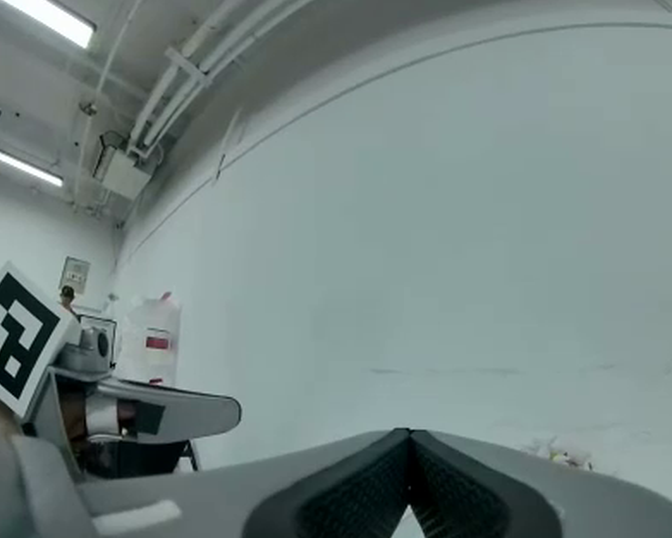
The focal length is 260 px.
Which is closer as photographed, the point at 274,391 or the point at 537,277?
the point at 537,277

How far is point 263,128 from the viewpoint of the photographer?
54.52 inches

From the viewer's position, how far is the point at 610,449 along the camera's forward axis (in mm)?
203

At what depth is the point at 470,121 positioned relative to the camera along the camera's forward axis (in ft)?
1.958

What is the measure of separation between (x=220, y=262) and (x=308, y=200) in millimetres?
540

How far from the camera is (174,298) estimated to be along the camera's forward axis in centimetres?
149.6

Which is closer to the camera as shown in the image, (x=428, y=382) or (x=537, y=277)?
(x=537, y=277)

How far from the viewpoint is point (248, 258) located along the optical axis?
1.029m

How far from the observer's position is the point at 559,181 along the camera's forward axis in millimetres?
407

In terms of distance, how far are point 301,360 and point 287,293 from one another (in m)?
0.213

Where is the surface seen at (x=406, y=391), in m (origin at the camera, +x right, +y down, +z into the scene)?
(0.137, 0.253, 0.485)

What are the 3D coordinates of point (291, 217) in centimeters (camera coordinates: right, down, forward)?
(-15.5, -17.7, 92.7)

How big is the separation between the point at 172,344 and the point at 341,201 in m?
1.185

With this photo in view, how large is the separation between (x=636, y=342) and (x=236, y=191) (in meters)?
1.542

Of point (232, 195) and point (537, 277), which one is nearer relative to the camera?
point (537, 277)

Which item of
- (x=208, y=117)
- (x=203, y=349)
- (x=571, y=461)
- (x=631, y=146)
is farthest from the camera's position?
(x=208, y=117)

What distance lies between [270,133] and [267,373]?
3.688ft

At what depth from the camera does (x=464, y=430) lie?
38.2cm

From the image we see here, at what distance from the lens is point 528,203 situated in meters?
0.439

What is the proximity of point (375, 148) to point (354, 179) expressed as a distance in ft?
0.385

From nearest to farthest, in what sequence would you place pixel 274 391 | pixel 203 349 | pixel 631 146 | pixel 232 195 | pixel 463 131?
1. pixel 631 146
2. pixel 463 131
3. pixel 274 391
4. pixel 203 349
5. pixel 232 195

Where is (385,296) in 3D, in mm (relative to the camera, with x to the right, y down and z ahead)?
(113, 62, 589)

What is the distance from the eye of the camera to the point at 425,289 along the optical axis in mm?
531
